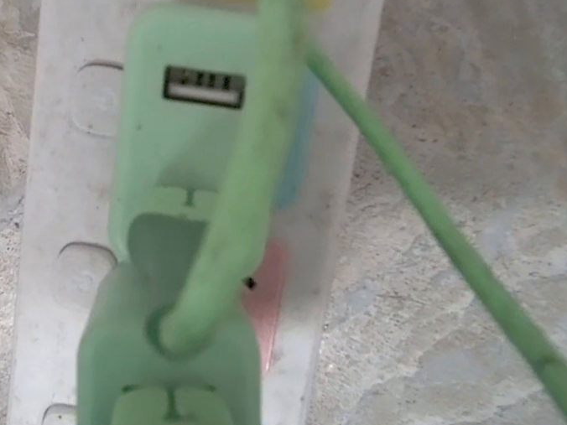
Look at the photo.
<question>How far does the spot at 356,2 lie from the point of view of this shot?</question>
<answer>12.7 centimeters</answer>
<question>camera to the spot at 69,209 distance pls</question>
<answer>13.4 centimeters</answer>
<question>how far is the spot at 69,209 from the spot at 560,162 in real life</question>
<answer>13.4 centimeters</answer>
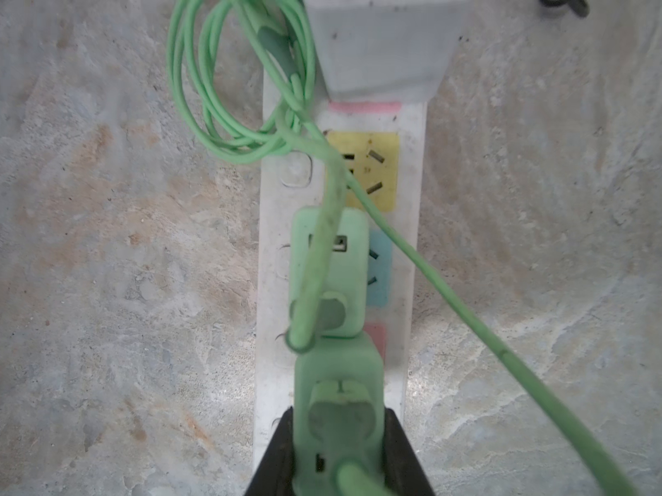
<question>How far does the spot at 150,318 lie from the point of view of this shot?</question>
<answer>18.8 centimeters</answer>
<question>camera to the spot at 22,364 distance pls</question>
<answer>20.5 centimeters</answer>
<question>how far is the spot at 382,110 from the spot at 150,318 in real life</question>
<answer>18.5 centimeters</answer>
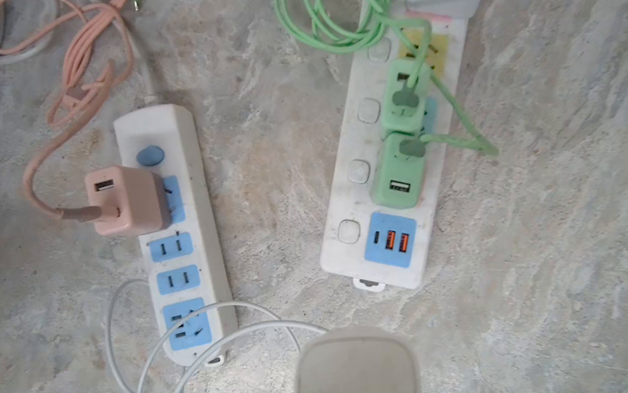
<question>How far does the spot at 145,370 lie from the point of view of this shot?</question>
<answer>32.6 centimeters</answer>
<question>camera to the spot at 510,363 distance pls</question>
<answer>26.1 centimeters</answer>
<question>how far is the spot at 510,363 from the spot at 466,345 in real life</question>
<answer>3.9 centimeters</answer>
